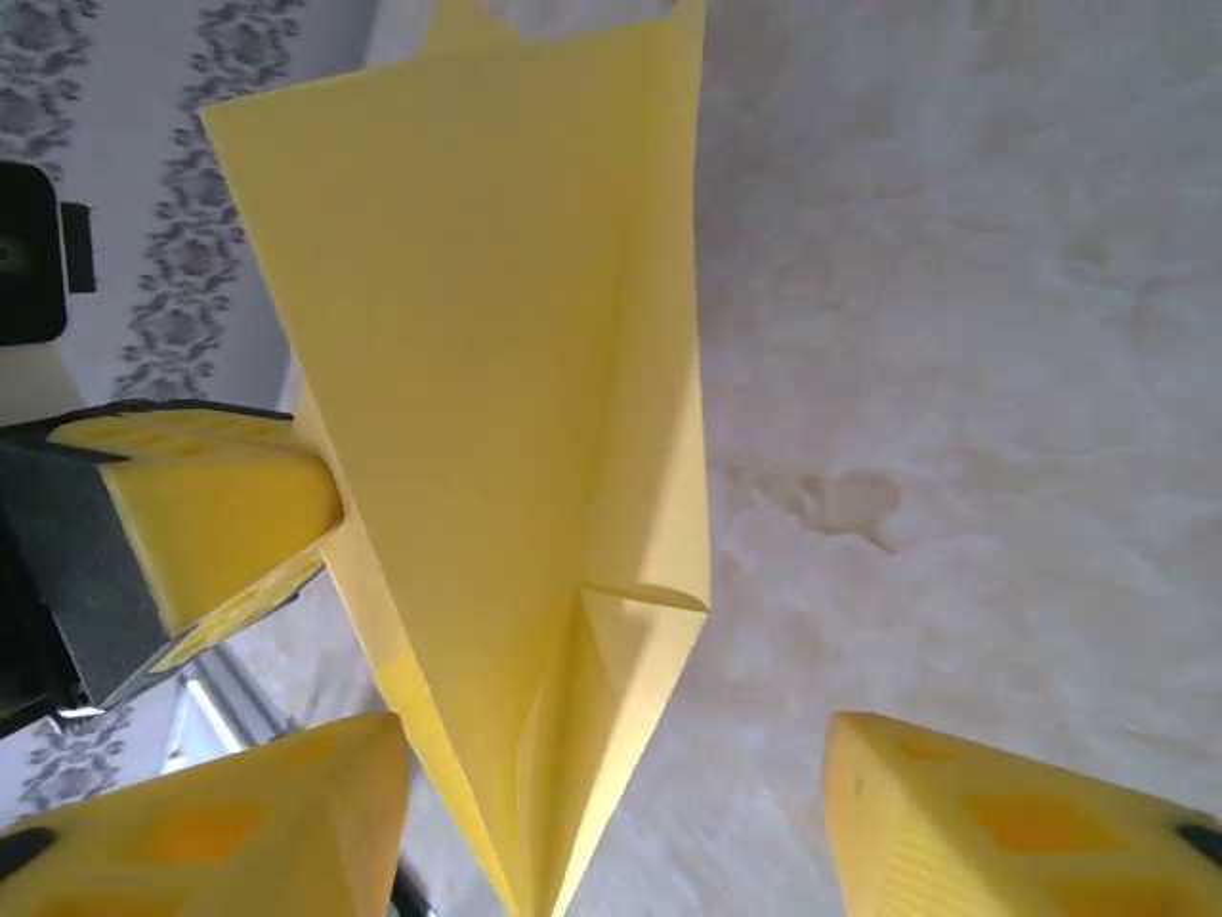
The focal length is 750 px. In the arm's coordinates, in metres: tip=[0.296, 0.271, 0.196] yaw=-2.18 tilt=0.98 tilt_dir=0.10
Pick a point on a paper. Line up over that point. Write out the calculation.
Paper: at (497, 383)
Going straight down, the gripper lands at: (1044, 682)
Offset right in the image ≈ -0.033 m
Offset up in the image ≈ 0.058 m
Image right, in the arm's axes = (cos(yaw), sin(yaw)) = (cos(-2.18), sin(-2.18)) = (-0.572, -0.820)
Image up, in the arm's axes = (-sin(yaw), cos(yaw)) = (0.820, -0.572)
Move = offset right × image right + offset up × image up = -0.033 × (-0.572, -0.820) + 0.058 × (0.820, -0.572) = (0.066, -0.006) m
Target = tip + move = (0.296, 0.271) + (0.066, -0.006) = (0.362, 0.265) m
Distance to move = √(0.066² + (-0.006)²) = 0.066 m
Already lined up (within 0.02 m)? 0.066 ≥ 0.02, so no
